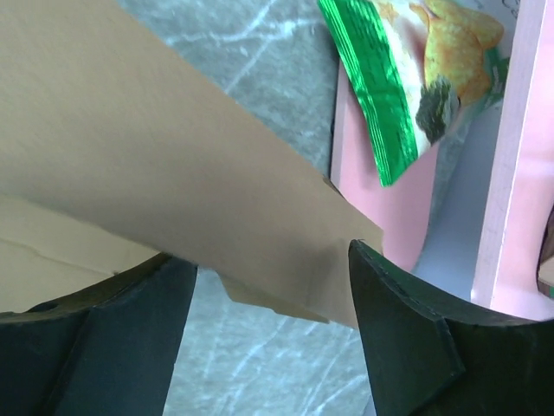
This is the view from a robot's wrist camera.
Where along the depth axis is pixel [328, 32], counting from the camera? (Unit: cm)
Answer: About 35.3 cm
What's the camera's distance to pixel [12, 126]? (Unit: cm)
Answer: About 7.0 cm
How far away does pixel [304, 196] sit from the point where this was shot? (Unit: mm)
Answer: About 142 mm
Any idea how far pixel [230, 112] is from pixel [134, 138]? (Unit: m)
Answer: About 0.036 m
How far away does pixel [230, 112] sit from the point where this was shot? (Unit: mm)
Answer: About 116 mm
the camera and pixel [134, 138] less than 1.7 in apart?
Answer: No
